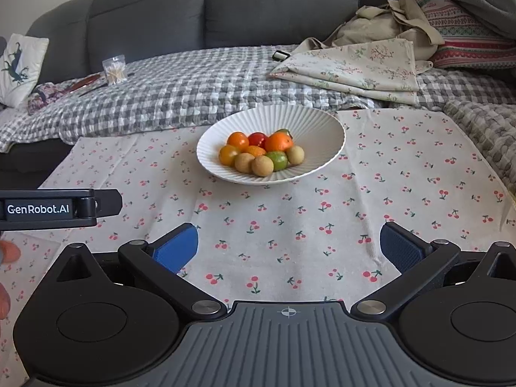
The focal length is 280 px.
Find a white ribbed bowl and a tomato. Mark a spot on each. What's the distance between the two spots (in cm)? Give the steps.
White ribbed bowl: at (317, 132), depth: about 43.5 cm
Tomato: at (258, 139), depth: about 41.8 cm
Gap in the image plane: about 9.0 cm
Depth gap = 43.5 - 41.8 = 1.7 cm
Distance = sqrt(gap in the image plane^2 + depth gap^2) = sqrt(9.0^2 + 1.7^2) = 9.2 cm
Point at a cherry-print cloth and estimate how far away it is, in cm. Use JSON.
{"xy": [302, 239], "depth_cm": 29.3}
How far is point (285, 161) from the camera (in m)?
0.374
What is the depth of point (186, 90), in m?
0.562
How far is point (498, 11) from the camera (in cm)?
43.3
